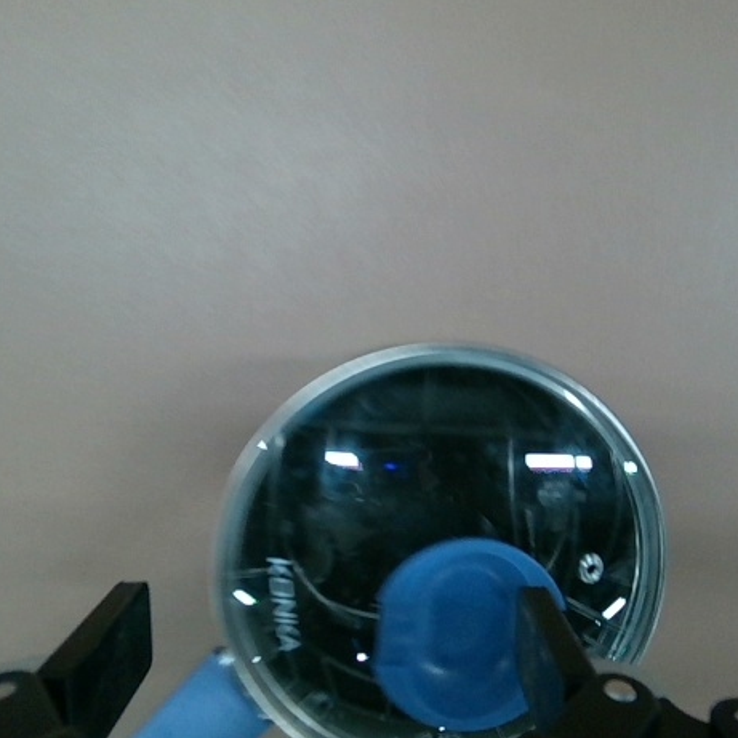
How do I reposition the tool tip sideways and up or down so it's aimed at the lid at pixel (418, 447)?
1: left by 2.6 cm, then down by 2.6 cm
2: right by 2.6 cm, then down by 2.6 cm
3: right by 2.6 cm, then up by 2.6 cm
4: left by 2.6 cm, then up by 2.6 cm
3: right by 2.6 cm, then up by 2.6 cm
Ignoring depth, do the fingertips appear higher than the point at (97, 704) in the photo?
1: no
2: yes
2: yes
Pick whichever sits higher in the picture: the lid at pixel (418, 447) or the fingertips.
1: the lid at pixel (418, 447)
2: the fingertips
1: the lid at pixel (418, 447)
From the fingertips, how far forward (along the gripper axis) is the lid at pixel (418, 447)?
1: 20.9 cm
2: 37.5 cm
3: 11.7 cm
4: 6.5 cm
4: 6.5 cm
